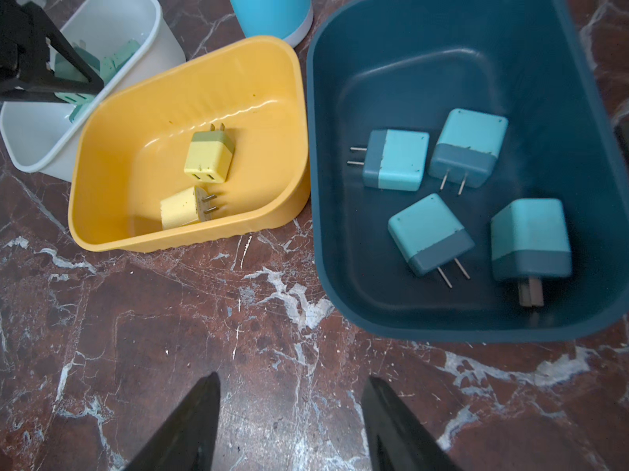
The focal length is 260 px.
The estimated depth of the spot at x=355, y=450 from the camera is 8 in.
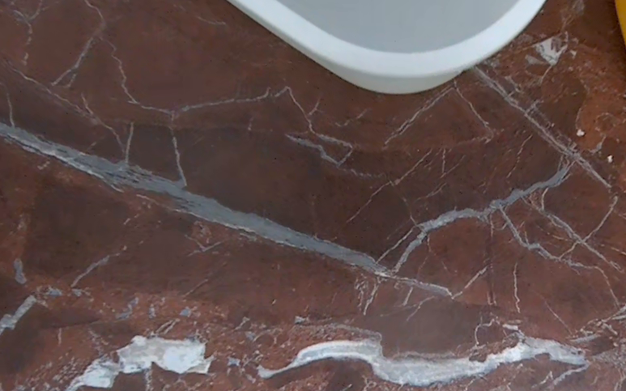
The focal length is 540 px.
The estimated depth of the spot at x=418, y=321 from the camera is 8 in.
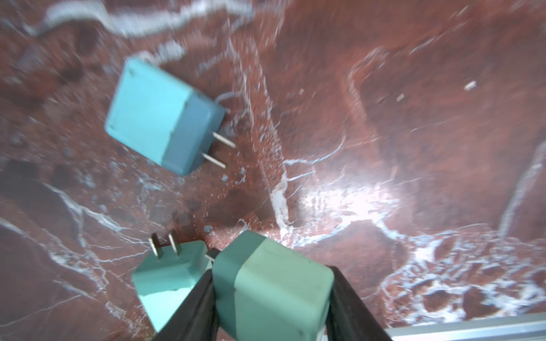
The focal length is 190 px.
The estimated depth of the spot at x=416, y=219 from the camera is 6 in.
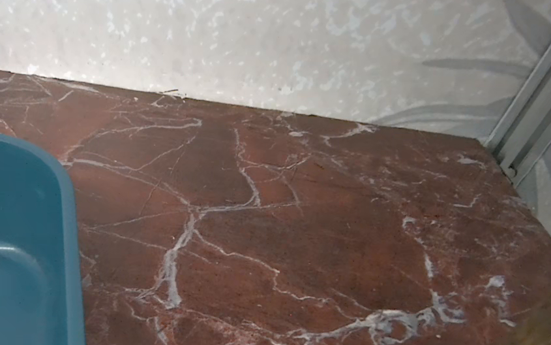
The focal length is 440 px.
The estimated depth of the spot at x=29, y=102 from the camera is 13 in.
